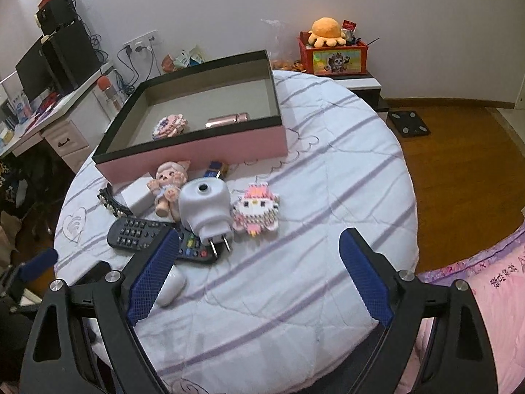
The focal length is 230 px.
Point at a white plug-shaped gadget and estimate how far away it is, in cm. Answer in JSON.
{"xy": [204, 199], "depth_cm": 18.8}
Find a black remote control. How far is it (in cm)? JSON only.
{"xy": [129, 233], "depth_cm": 22.3}
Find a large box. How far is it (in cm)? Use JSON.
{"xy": [234, 84], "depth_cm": 41.9}
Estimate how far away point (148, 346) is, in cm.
14.3
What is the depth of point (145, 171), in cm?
28.6
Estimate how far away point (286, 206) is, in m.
0.23
